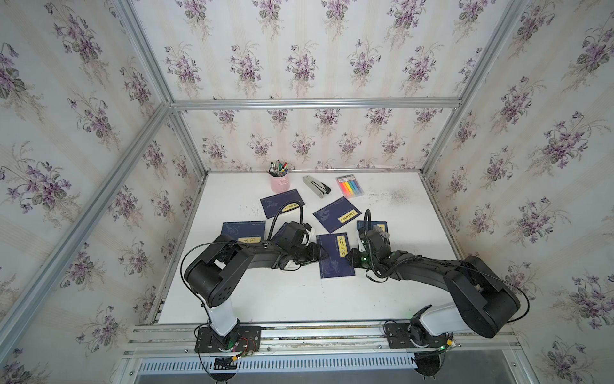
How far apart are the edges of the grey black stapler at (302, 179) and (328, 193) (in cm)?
15.5
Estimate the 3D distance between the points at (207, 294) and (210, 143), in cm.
86.4
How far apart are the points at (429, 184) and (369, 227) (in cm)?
62.1
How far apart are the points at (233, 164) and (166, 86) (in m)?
0.456
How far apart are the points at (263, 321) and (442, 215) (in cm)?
91.7
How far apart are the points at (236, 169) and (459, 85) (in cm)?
109.1
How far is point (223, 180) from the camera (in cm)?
121.6
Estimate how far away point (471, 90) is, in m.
0.918
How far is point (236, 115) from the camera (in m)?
1.043
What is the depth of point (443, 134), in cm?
109.5
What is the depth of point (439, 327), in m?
0.592
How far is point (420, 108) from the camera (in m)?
1.029
